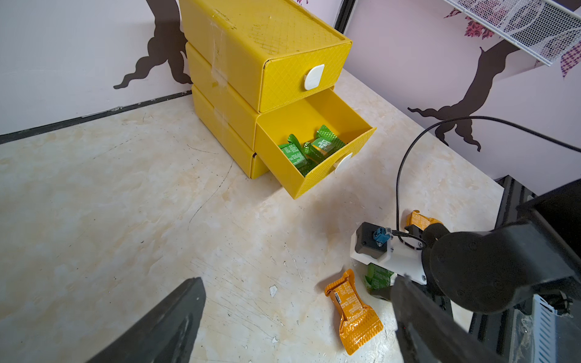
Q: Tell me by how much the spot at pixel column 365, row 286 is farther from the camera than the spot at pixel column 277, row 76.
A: about 8.9 centimeters
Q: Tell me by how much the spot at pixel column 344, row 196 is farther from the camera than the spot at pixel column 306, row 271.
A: about 9.9 centimeters
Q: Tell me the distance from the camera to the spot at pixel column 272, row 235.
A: about 35.3 centimeters
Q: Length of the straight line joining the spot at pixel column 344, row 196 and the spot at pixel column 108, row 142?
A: about 45.9 centimeters
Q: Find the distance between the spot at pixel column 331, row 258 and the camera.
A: about 35.3 centimeters
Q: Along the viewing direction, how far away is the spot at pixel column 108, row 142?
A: about 37.7 centimeters
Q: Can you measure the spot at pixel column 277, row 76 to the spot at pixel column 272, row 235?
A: about 23.2 centimeters
